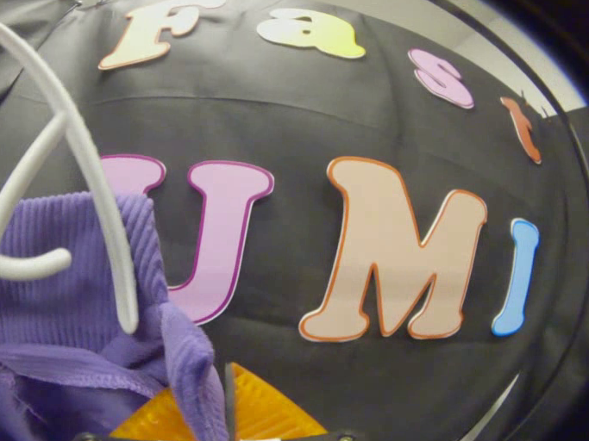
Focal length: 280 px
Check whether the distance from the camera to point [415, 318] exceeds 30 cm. Yes.
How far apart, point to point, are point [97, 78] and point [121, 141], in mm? Around 220 mm.
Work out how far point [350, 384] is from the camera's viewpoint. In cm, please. Around 36.4 cm.
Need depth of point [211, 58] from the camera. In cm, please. Around 43.2 cm.
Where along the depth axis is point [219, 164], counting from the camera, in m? Around 0.384 m.
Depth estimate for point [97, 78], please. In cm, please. Around 39.0 cm.
